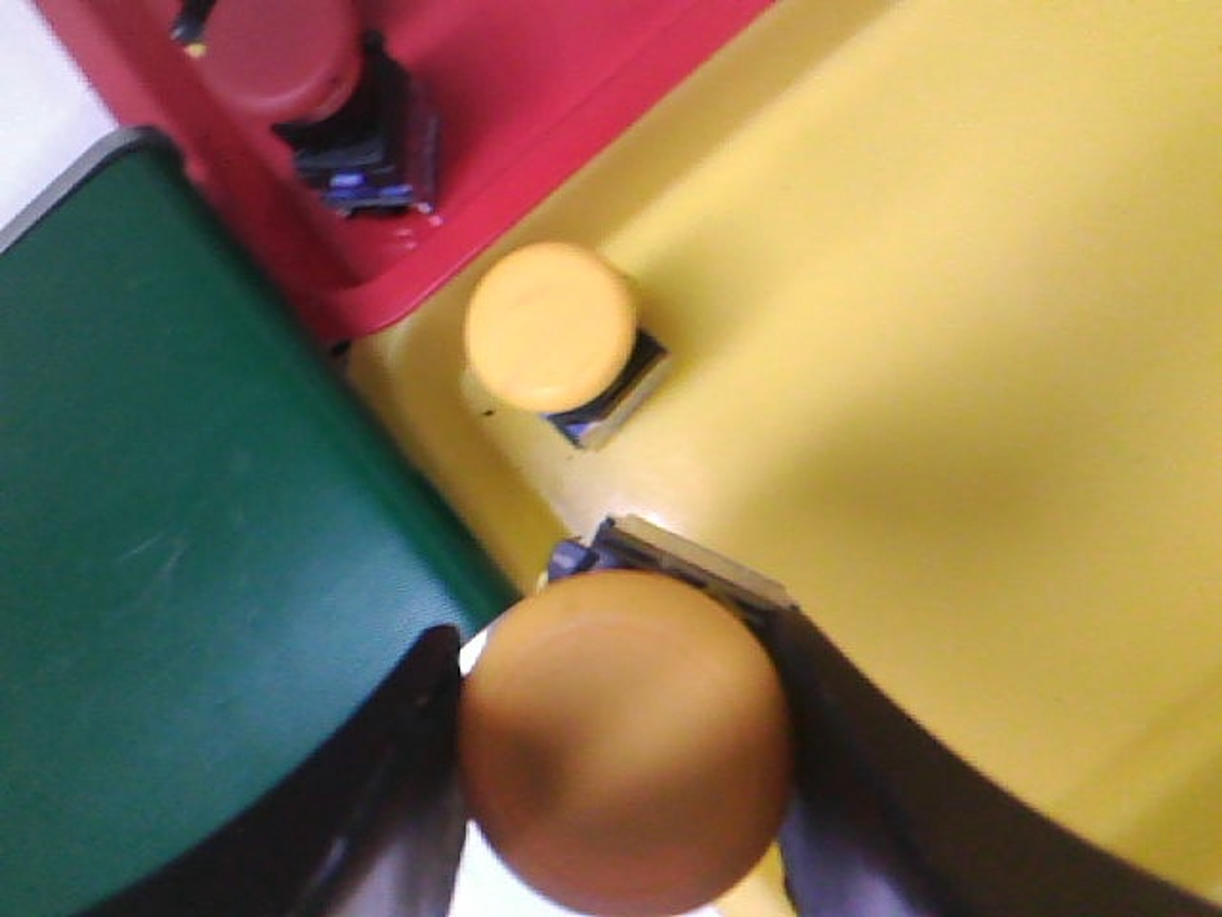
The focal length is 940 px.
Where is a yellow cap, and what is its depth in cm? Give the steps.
Location: (548, 314)
Endpoints: (466, 327), (634, 327)
Size in the image = 634 - 466 = 168 px
Physical size ≈ 3.8 cm
Depth = focal length * physical size / size in the image = 940 * 3.8 / 168 = 21.3 cm
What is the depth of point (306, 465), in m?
0.222
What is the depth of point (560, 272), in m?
0.211
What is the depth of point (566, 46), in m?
0.298
